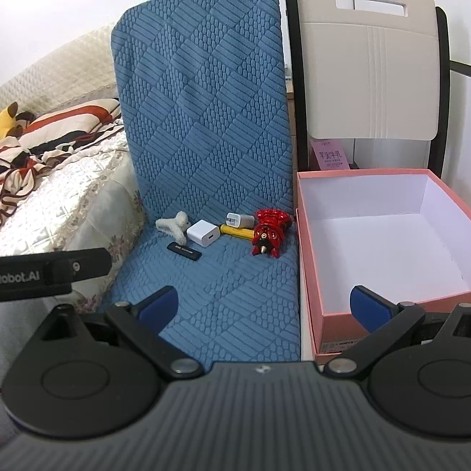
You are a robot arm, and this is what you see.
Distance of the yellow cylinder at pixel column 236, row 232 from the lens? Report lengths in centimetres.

52.9cm.

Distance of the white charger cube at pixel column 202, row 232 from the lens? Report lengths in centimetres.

52.8cm.

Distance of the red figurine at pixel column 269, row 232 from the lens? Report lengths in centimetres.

47.6cm.

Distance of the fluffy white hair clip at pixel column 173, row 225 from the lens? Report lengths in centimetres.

55.1cm.

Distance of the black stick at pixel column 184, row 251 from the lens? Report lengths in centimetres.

50.9cm.

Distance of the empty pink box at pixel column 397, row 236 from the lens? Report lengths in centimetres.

46.5cm.

